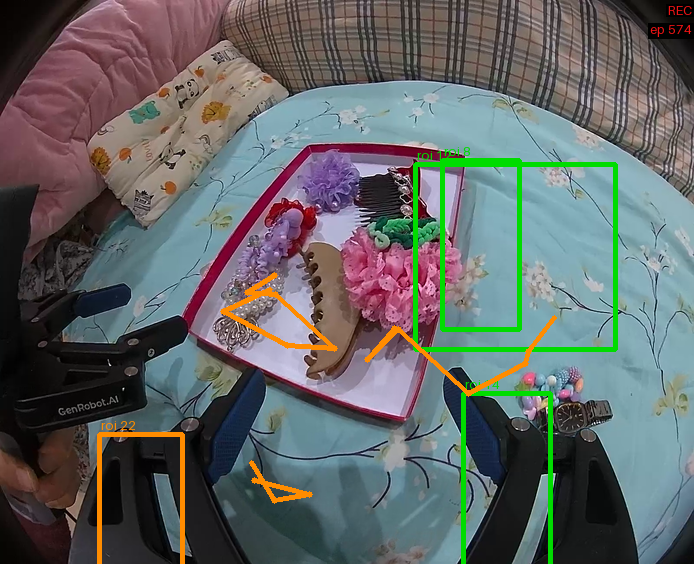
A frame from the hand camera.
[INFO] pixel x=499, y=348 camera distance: 182 mm
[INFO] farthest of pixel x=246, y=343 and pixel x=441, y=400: pixel x=246, y=343
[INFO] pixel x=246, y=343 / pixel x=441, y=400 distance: 165 mm
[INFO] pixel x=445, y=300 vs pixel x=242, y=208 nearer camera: pixel x=445, y=300
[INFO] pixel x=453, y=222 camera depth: 247 mm
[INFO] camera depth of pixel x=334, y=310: 189 mm
